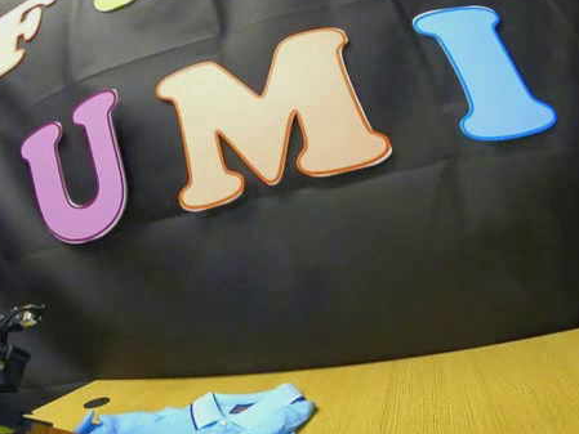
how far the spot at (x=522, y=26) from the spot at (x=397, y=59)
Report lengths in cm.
26.8 cm
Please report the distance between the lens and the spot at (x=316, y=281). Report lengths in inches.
25.6 in
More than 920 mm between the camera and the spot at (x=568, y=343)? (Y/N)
N
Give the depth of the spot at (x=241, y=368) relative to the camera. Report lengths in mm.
685 mm
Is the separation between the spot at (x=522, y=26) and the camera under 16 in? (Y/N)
N
